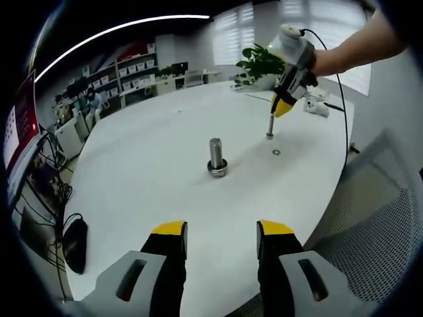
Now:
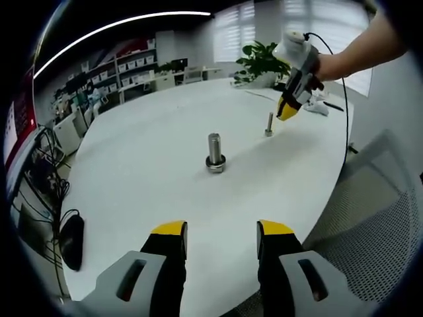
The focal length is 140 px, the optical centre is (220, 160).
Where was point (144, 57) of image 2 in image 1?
[144, 61]
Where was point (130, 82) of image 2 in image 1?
[131, 87]
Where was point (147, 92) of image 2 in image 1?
[148, 96]
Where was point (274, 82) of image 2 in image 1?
[274, 85]
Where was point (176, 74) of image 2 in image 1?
[176, 78]
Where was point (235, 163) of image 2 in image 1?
[237, 167]
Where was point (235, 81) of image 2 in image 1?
[235, 84]
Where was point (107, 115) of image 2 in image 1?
[108, 120]
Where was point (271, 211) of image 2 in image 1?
[272, 214]
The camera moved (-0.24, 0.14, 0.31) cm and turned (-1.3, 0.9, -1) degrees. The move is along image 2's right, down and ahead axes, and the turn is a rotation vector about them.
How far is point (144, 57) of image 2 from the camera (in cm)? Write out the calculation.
Match in image 1: (144, 61)
Lens distortion: too large to triangulate
Depth by eye: about 339.9 cm
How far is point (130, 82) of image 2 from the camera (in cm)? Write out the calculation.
Match in image 1: (131, 87)
Lens distortion: too large to triangulate
Depth by eye: about 363.1 cm
